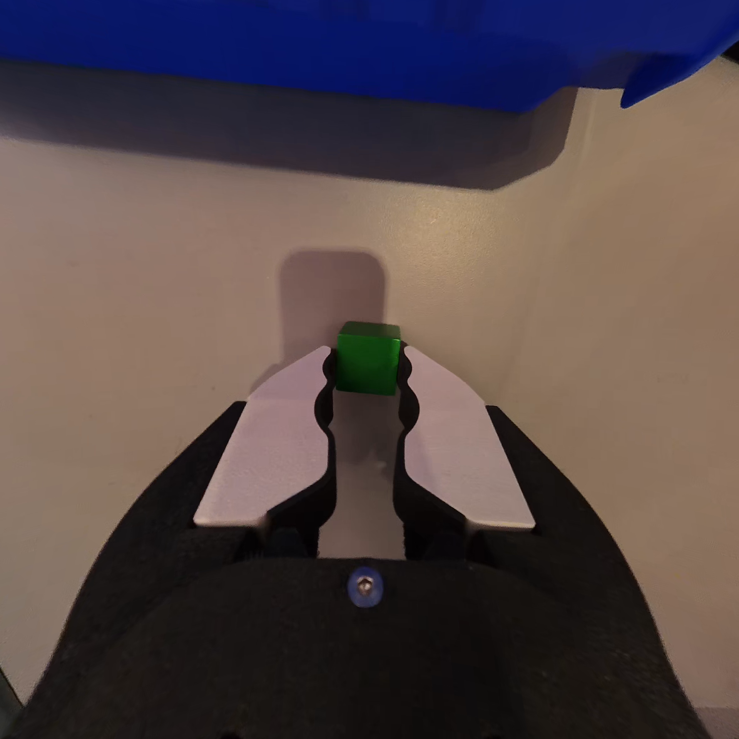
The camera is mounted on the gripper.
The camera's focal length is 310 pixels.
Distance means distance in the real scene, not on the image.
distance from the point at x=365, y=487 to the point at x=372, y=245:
0.129m.
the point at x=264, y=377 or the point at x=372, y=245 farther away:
The point at x=264, y=377.
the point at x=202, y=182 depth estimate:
0.131m.
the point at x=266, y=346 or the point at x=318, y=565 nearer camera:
The point at x=318, y=565.
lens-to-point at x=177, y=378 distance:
0.161m.
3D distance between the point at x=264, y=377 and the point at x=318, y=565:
0.119m.
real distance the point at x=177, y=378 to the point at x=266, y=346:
0.052m.
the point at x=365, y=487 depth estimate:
0.178m.
